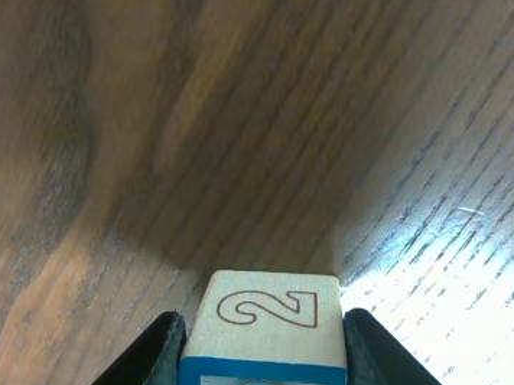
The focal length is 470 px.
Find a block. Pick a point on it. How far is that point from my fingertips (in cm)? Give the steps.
Where the fingertips would meet: at (257, 345), depth: about 9.5 cm
Block: at (264, 353), depth: about 8.0 cm
Forward = object depth - fingertip depth = 8.0 - 9.5 = -1.5 cm
Right of the fingertips: about 0.1 cm
Down from the fingertips: about -0.4 cm
Straight-line distance = sqrt(forward^2 + right^2 + down^2) = sqrt((-1.5)^2 + 0.1^2 + (-0.4)^2) = 1.6 cm
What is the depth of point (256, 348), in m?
0.081
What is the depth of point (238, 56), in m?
0.096
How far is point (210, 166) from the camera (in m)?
0.104
